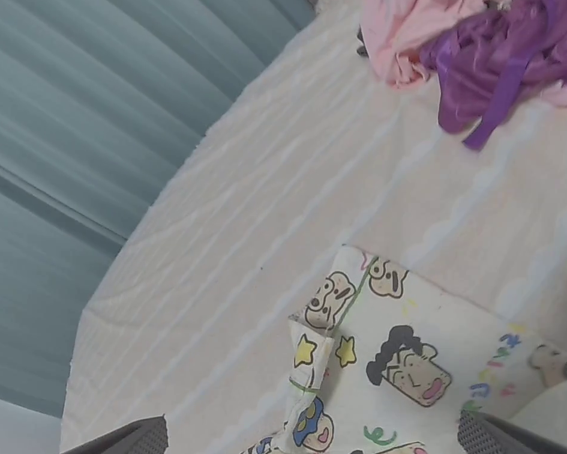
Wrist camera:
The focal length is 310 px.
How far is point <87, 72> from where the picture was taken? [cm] 106.8 centimeters.
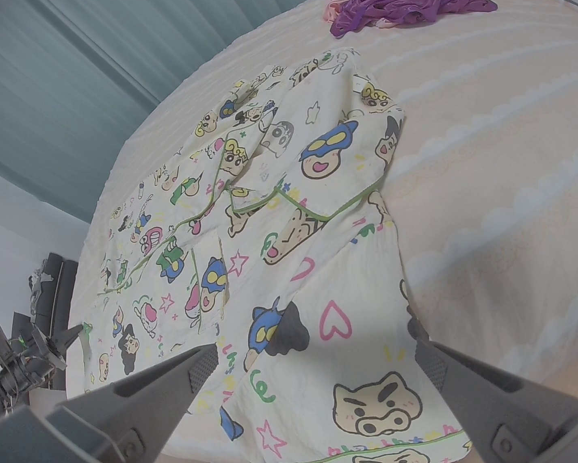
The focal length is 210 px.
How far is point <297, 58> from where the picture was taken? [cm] 33.8 centimeters.
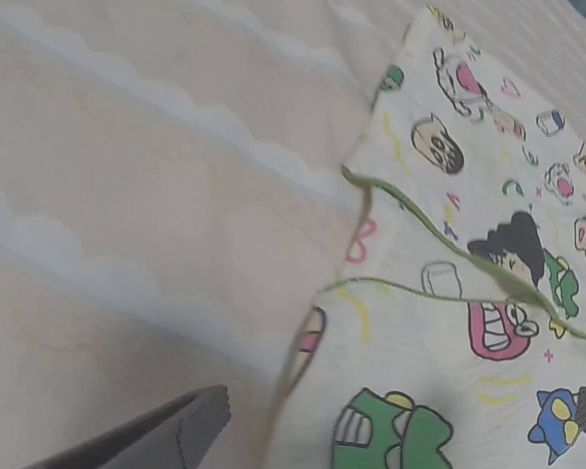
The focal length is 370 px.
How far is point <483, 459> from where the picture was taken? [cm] 12.5 centimeters.
